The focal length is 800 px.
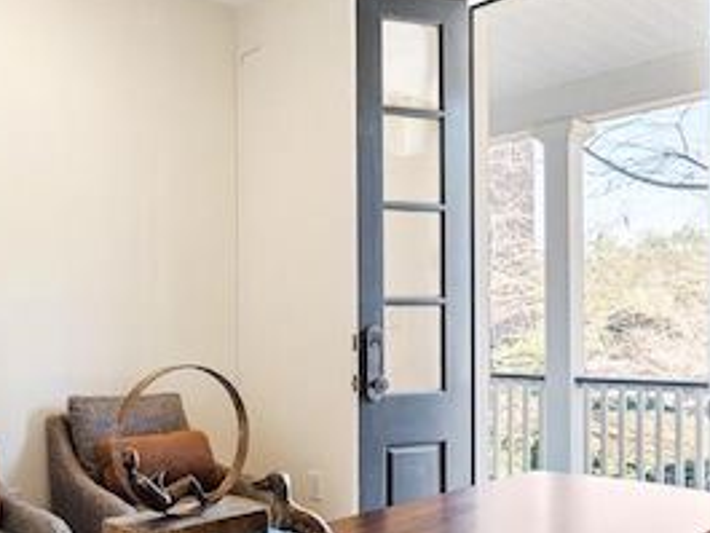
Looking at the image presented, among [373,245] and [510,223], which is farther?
[510,223]

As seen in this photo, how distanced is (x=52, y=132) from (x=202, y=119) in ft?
2.70

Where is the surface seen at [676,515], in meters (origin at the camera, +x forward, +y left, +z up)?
(1.66, -0.66, -0.52)

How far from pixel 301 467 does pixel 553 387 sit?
1.97m

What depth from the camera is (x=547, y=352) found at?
199 inches

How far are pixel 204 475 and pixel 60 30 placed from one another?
2.07 m

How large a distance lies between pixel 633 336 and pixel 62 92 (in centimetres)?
364

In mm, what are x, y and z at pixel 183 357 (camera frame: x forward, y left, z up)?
(3890, 856, -459)

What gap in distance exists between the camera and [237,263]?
416 centimetres

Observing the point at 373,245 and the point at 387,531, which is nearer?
the point at 387,531

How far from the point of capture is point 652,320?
510 cm

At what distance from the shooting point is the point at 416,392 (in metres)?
3.02

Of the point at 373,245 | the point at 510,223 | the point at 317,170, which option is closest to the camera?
the point at 373,245

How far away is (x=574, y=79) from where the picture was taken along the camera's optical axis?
515cm

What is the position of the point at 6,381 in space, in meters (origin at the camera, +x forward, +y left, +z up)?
(3.28, 1.48, -0.49)

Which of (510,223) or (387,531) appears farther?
(510,223)

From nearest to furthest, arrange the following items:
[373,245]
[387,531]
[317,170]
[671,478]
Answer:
[387,531]
[373,245]
[317,170]
[671,478]

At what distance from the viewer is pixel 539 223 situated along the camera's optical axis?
5.39m

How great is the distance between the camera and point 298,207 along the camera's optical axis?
3836mm

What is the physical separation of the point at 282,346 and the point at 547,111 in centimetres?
255

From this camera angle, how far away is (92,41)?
3.70m

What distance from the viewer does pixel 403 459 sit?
2937mm

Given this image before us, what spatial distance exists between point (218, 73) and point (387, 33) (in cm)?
142
